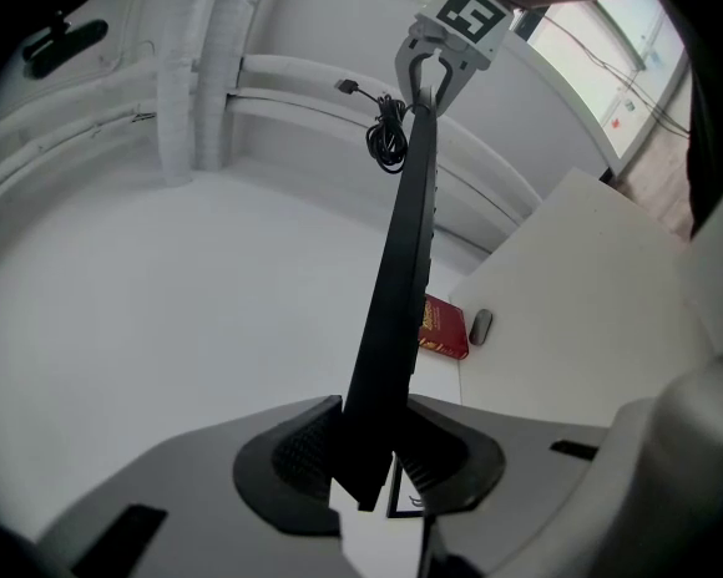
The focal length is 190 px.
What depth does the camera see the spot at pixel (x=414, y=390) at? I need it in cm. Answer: 42.6cm
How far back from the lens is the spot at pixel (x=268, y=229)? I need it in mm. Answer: 581mm
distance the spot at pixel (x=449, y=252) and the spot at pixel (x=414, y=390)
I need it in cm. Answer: 78.6cm
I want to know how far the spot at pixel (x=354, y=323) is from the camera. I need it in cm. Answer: 48.6cm
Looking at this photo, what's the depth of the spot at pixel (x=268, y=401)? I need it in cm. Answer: 30.1cm
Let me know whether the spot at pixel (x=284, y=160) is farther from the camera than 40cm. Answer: yep
